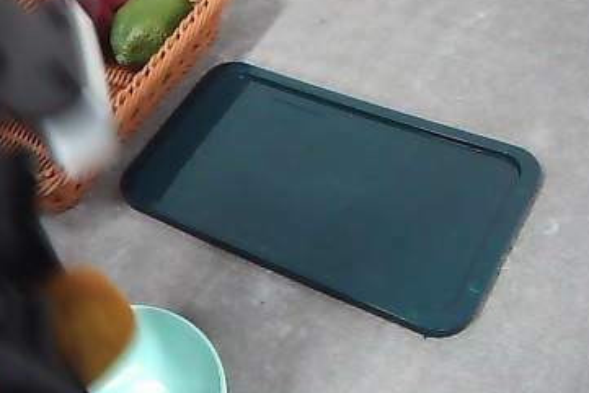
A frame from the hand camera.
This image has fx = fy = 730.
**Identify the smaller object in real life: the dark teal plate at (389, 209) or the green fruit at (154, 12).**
the green fruit

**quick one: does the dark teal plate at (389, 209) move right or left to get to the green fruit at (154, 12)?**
left

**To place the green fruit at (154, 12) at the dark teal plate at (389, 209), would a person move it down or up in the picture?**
down

